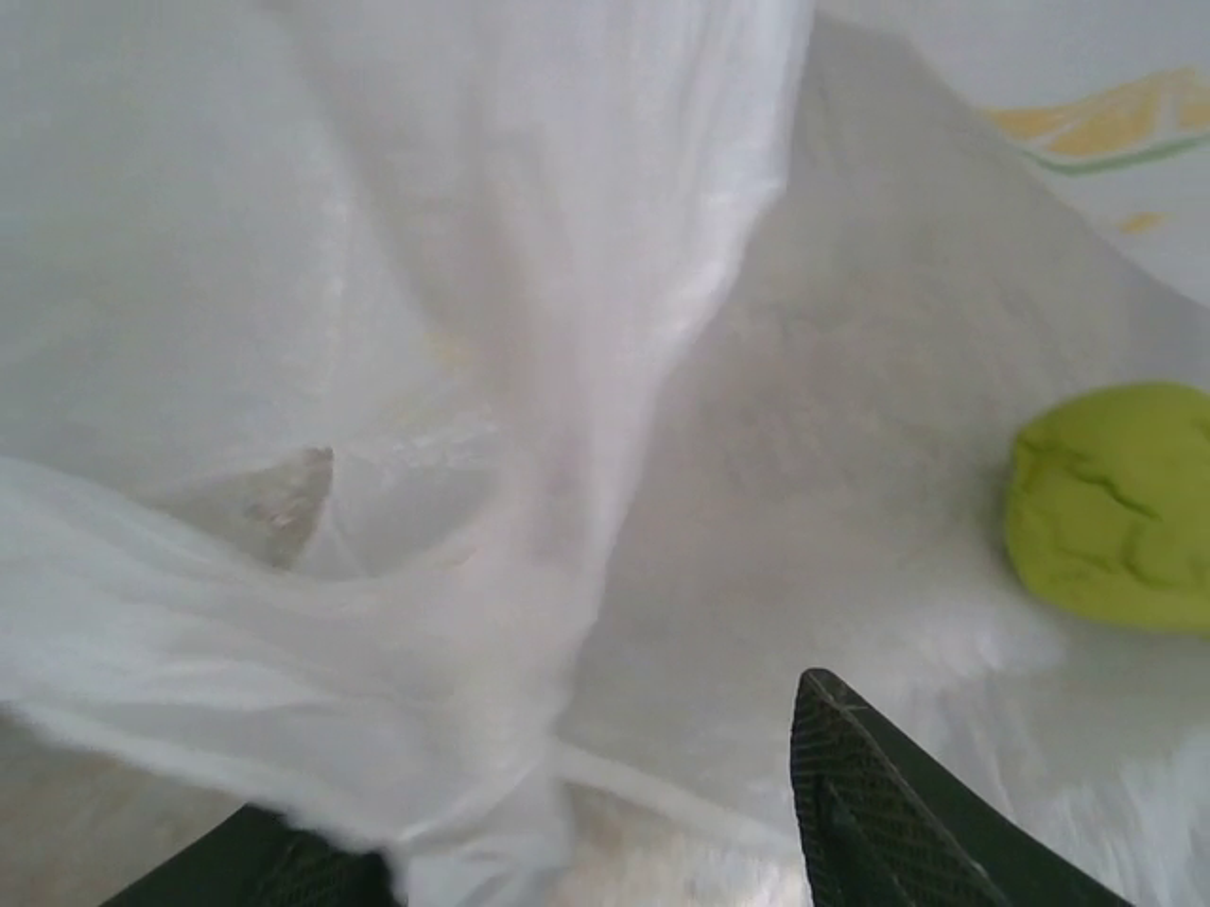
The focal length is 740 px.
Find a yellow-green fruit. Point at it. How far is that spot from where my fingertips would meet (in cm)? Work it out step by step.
Where the fingertips would meet: pixel (613, 711), depth ≈ 9.6 cm
Yellow-green fruit: pixel (1116, 501), depth ≈ 19.3 cm
Ahead = object depth - fingertip depth = 19.3 - 9.6 = 9.7 cm
Right of the fingertips ≈ 13.4 cm
Down from the fingertips ≈ -2.1 cm
Distance = sqrt(ahead^2 + right^2 + down^2) = sqrt(9.7^2 + 13.4^2 + (-2.1)^2) = 16.7 cm
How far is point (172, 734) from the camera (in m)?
0.147
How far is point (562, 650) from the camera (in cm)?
17.7
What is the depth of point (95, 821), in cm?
13.8
